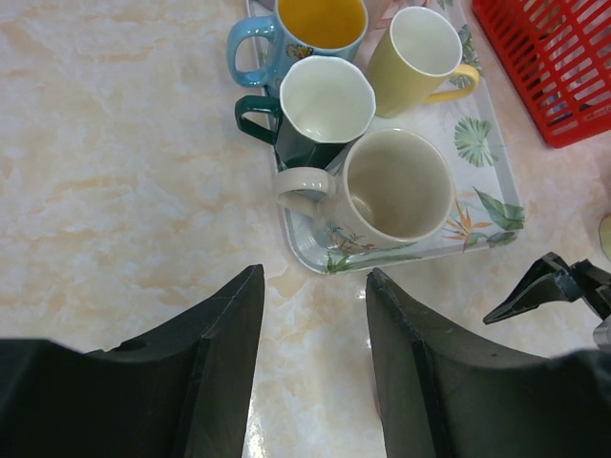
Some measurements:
Prompt: Which side of the blue mug located at (302,29), right or left in the camera view, faces away from the yellow mug located at (416,56)?
Response: Left

Prompt: If a robot mixed up left and right and fetched what it thought was the right one of the dark green mug located at (323,110) and the yellow mug located at (416,56) in this image, which would it bring, the yellow mug located at (416,56) or the dark green mug located at (323,110)?
Response: The dark green mug

Prompt: Moving sideways, through which edge could the tray located at (487,218) leave the frame after the shorter trip: left or right?
Response: Right

Prompt: Ranked by vertical place in the image, with rank 1 nearest the top edge, which of the blue mug located at (302,29) or the beige mug located at (389,197) has the higher-numbered rank?
Response: The beige mug

